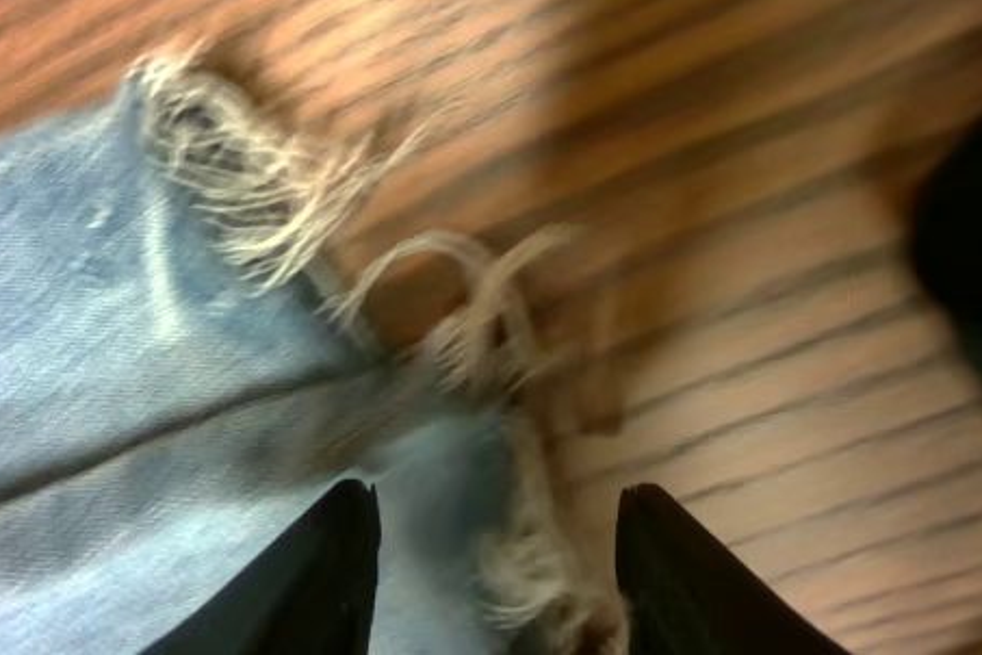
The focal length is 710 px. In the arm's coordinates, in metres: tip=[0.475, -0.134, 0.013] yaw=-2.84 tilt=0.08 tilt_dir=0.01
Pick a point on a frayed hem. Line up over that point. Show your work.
Frayed hem: at (456, 317)
Where the gripper would land: (500, 458)
Offset right in the picture ≈ -0.007 m
Offset up in the picture ≈ 0.022 m
Picture right, in the arm's axes = (cos(yaw), sin(yaw)) = (cos(-2.84), sin(-2.84)) = (-0.955, -0.297)
Picture up, in the arm's axes = (-sin(yaw), cos(yaw)) = (0.297, -0.955)
Move = offset right × picture right + offset up × picture up = -0.007 × (-0.955, -0.297) + 0.022 × (0.297, -0.955) = (0.013, -0.019) m
Target = tip + move = (0.475, -0.134) + (0.013, -0.019) = (0.488, -0.153) m
Distance to move = √(0.013² + (-0.019)²) = 0.023 m
Lined up before moving (within 0.02 m)? 0.023 ≥ 0.02, so no
